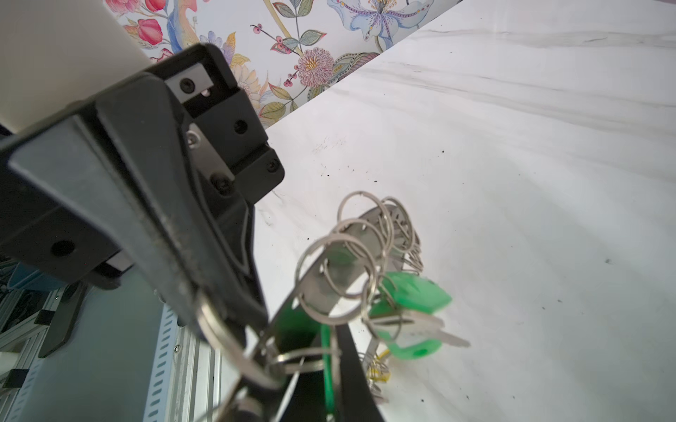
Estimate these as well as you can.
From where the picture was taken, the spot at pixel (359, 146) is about 15.9in away.
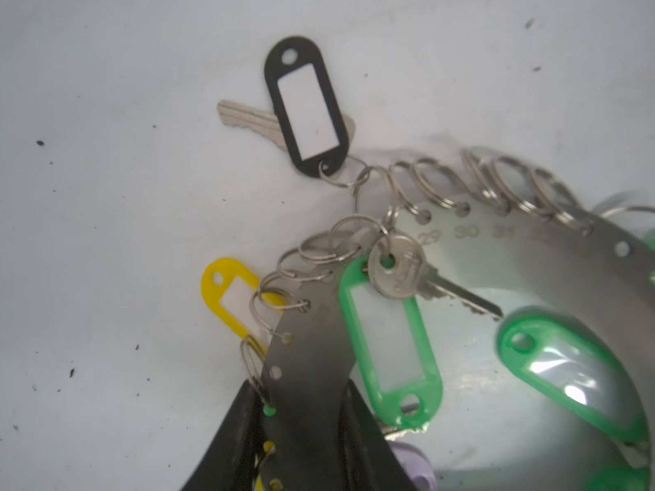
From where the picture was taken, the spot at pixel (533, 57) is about 3.8in away.
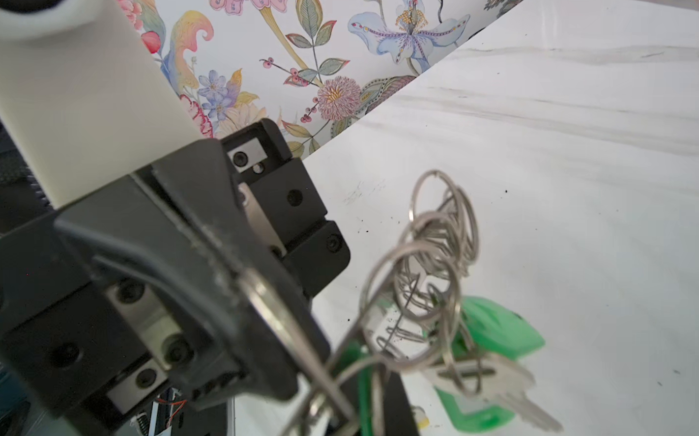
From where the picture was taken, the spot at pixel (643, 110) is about 13.0in away.
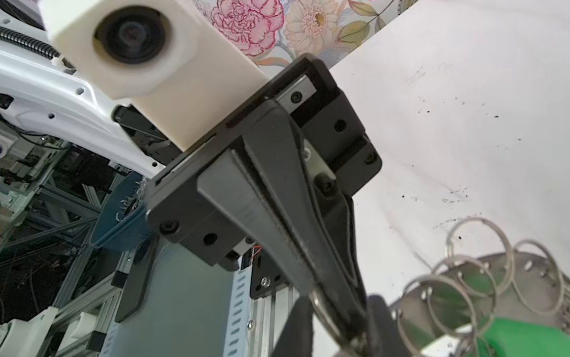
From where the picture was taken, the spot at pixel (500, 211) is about 11.4in away.
